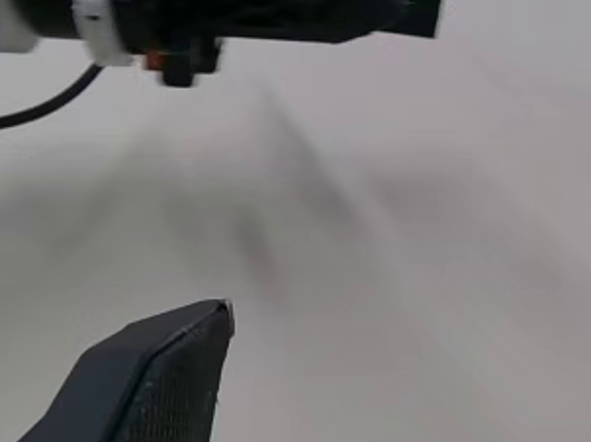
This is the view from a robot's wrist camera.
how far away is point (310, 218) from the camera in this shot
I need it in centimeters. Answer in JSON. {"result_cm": 34.0}
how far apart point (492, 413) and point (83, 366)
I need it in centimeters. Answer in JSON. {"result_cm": 19.3}
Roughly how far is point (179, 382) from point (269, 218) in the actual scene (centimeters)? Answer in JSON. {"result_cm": 25.7}
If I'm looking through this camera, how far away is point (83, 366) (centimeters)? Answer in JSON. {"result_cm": 7.8}
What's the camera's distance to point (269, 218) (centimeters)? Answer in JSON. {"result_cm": 34.1}
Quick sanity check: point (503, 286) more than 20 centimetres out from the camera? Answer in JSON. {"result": true}
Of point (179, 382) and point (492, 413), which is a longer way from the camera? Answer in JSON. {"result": "point (492, 413)"}
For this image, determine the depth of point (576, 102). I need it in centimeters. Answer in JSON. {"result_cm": 43.7}
